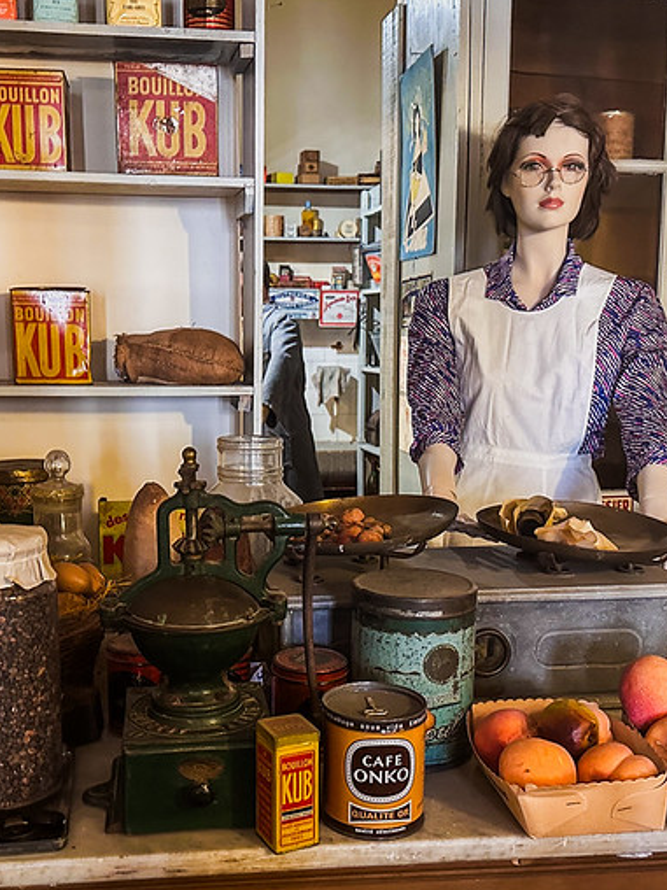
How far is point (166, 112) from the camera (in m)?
2.250
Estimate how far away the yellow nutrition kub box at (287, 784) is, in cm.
110.6
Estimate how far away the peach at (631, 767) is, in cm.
116.1
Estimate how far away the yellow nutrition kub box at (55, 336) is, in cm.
229.9
